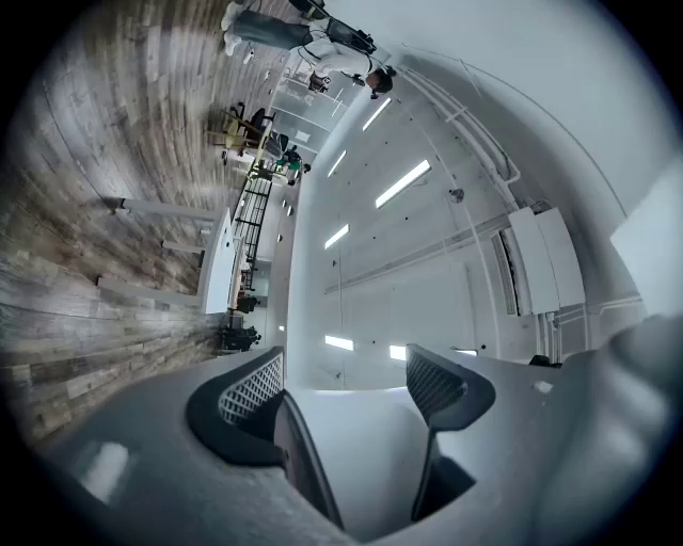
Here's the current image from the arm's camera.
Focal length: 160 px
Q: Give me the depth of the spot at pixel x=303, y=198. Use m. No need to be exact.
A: Approximately 5.8 m.
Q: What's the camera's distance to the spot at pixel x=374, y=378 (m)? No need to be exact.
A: Approximately 2.8 m.
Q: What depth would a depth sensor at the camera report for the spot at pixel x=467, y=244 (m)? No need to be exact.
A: Approximately 1.8 m.
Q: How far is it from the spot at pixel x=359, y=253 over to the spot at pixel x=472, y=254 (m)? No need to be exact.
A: Approximately 2.8 m.
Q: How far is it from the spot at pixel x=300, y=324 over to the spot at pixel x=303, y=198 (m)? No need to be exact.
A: Approximately 4.5 m.
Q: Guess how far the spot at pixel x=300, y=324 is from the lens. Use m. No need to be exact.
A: Approximately 4.6 m.
